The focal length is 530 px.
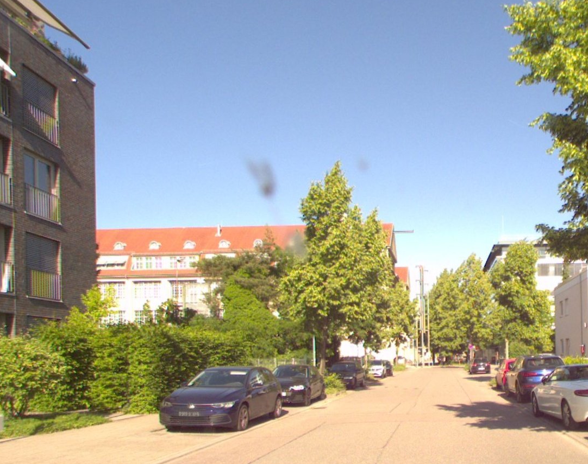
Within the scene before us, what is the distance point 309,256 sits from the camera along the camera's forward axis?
24097 millimetres

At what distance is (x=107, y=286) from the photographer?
66.0 feet

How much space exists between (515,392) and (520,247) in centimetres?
1247

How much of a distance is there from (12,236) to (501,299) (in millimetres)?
21193

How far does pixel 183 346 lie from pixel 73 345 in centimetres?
297

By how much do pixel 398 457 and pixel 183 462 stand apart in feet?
11.6

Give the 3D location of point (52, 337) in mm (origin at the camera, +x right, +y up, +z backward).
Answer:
(-6694, -3166, -17497)

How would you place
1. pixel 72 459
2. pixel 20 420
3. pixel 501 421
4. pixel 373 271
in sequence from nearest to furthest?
pixel 72 459, pixel 501 421, pixel 20 420, pixel 373 271

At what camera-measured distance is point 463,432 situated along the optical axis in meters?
10.0

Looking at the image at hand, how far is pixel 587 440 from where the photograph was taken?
8.06 metres

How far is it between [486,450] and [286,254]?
114ft

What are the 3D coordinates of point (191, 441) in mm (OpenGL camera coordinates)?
(-2017, -4142, -10946)

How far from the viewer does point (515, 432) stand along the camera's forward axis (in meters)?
9.72

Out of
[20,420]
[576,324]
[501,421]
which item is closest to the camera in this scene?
[501,421]

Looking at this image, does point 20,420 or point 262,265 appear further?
point 262,265

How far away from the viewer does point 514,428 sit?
10.2 m

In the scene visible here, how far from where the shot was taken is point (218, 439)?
1105 centimetres

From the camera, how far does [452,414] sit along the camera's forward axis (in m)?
13.4

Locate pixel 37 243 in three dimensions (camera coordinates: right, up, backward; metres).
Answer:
(-8.76, -0.71, -22.67)

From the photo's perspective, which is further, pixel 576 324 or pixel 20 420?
pixel 576 324

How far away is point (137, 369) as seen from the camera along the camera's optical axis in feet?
54.9

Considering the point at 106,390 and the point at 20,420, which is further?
the point at 106,390

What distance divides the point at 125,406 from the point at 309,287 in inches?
333
